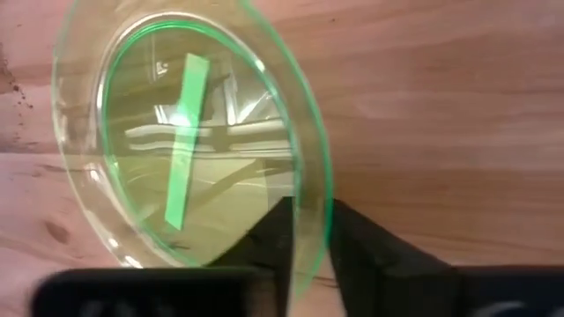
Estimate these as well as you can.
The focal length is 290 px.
Q: Is the spot at pixel (130, 69) nearer to the camera than the spot at pixel (395, 37), or the other way round?
A: the spot at pixel (395, 37)
Q: i need the depth for the spot at pixel (161, 242)
I need it in cm.
A: around 15.3 centimetres
Q: Under 10 centimetres from the camera, the spot at pixel (119, 208)? Write 1 for yes and 0 for no.
A: 0
Q: In this picture, how far from the camera is the spot at pixel (346, 39)? I need it in cm.
A: around 8.9 centimetres
